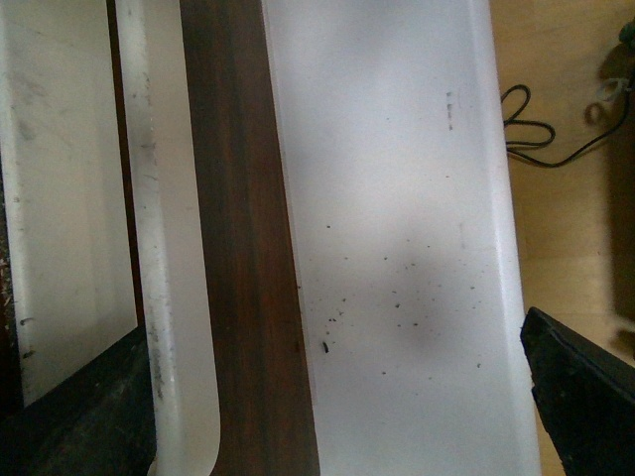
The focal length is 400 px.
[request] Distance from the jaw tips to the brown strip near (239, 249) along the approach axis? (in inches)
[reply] 3.3 inches
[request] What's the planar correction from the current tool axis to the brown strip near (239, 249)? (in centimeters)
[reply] left by 4.8 centimeters, down by 3.1 centimeters
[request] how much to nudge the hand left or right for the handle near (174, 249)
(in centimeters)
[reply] left by 4.1 centimeters
